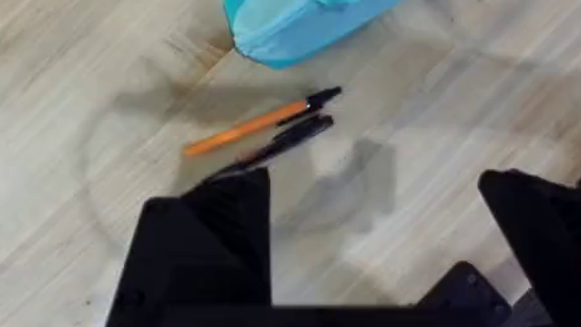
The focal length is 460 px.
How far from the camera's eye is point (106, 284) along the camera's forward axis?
1.289 ft

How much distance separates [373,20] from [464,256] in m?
0.236

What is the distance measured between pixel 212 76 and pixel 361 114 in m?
0.138

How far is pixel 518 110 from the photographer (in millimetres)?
442

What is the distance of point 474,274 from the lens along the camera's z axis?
435 mm

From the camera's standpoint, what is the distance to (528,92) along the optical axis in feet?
1.453

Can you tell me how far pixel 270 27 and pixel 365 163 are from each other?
0.160m

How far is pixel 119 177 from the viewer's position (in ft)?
1.276

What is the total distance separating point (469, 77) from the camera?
0.432 meters

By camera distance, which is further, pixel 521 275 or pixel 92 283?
pixel 521 275

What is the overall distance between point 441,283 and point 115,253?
0.968ft

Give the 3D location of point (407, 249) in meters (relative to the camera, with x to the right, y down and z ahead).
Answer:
(0.108, 0.079, 0.434)

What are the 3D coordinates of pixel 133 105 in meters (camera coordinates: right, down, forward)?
(-0.135, -0.050, 0.387)

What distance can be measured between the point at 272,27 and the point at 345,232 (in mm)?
199

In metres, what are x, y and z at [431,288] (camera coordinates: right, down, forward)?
(0.131, 0.116, 0.440)

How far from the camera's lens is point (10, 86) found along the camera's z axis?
0.370 meters

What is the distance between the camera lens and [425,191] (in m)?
0.433

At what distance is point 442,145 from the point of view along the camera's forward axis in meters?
0.433

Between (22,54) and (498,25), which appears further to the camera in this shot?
(498,25)

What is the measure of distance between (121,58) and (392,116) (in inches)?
9.61
